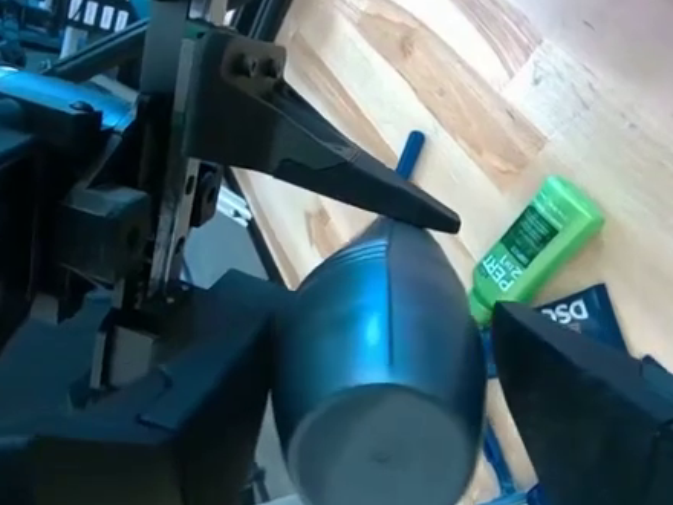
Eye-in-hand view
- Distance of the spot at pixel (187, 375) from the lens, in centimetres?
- about 7.3 cm
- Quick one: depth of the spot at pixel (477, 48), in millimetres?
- about 333 mm
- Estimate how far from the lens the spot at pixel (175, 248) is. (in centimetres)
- about 14.4 cm
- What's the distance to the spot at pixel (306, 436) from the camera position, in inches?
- about 3.2 in
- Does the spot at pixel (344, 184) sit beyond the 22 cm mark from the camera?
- no
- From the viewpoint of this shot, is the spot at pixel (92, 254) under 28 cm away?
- yes
